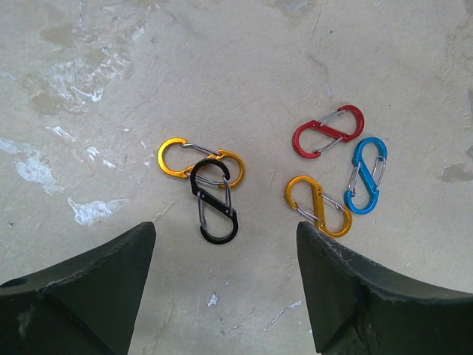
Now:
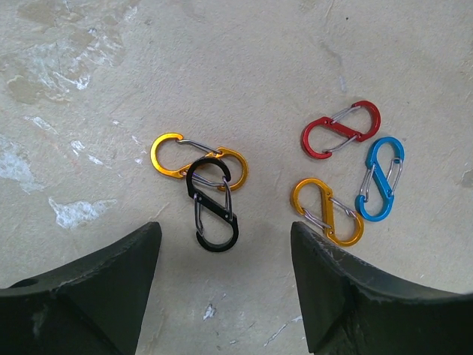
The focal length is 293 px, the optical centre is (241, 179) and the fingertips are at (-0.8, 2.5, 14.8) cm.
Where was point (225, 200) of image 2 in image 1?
[225, 197]
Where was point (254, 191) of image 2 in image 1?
[251, 188]
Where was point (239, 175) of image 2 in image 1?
[238, 175]
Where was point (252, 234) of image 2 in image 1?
[251, 228]
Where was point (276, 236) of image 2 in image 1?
[273, 229]
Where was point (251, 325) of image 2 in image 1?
[251, 311]
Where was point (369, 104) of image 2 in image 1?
[354, 108]
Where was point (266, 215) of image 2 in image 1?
[263, 210]
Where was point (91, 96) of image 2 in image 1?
[104, 107]
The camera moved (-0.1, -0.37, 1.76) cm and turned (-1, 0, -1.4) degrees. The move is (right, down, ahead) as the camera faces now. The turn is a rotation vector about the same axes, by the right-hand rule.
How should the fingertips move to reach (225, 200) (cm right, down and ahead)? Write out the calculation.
In image 1: (225, 197)
Lens distortion: small
With the camera's turn undone = (225, 197) rotated by (1, 0, 1.4) degrees = (225, 191)
Parallax in y = 191 − 200 = -9 px, too small to triangulate
Depth by eye ≈ 15.5 cm
Right of the camera = (x − centre x) × depth / focal length = (225 − 241) × 15.5 / 293 = -0.8 cm
Down from the camera = (y − centre y) × depth / focal length = (200 − 179) × 15.5 / 293 = 1.1 cm
From the fingertips = (right, down, depth) − fingertips = (-0.8, 1.1, 15.5) − (-0.8, 2.5, 14.8) = (0.0, -1.4, 0.7) cm
Between the fingers? maybe
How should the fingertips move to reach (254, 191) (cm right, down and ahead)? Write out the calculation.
In image 1: (251, 188)
Lens distortion: small
With the camera's turn undone = (251, 188) rotated by (1, 0, 1.4) degrees = (251, 183)
Parallax in y = 183 − 191 = -8 px, too small to triangulate
Depth by eye ≈ 16.2 cm
Right of the camera = (x − centre x) × depth / focal length = (254 − 241) × 16.2 / 293 = 0.7 cm
Down from the camera = (y − centre y) × depth / focal length = (191 − 179) × 16.2 / 293 = 0.7 cm
From the fingertips = (right, down, depth) − fingertips = (0.7, 0.7, 16.2) − (-0.8, 2.5, 14.8) = (1.5, -1.8, 1.4) cm
Between the fingers? no
